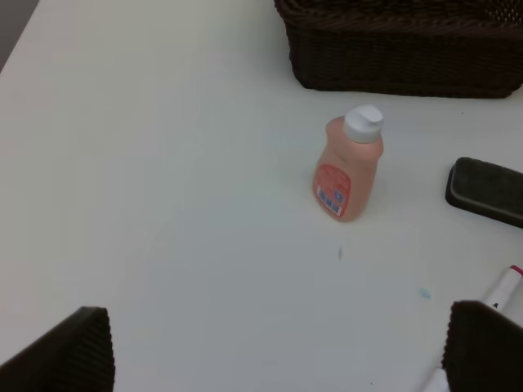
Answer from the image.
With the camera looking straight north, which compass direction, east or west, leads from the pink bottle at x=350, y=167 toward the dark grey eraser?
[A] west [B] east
[B] east
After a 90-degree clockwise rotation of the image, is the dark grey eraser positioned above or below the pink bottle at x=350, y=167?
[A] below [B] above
[A] below
